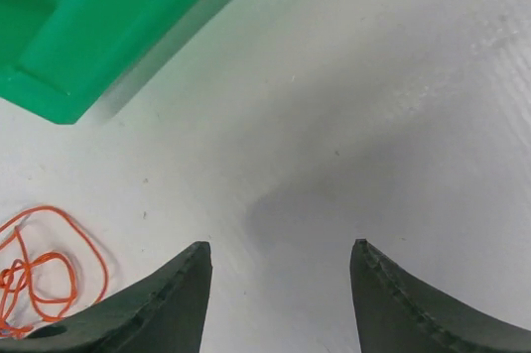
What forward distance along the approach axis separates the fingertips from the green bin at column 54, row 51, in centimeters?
5.4 cm

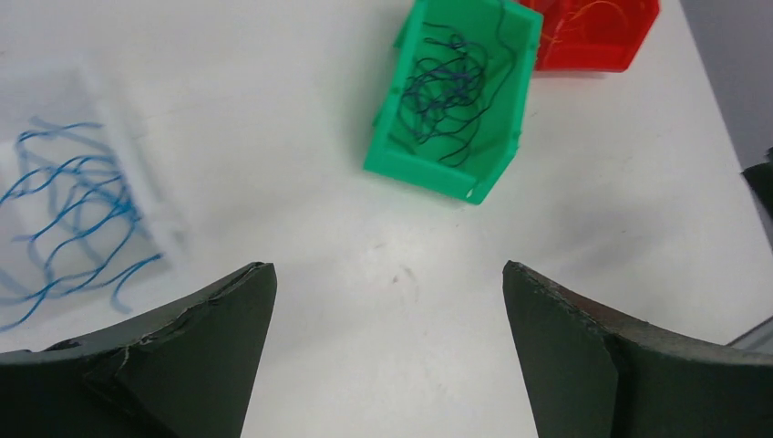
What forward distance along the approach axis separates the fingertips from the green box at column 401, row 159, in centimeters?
18.2 cm

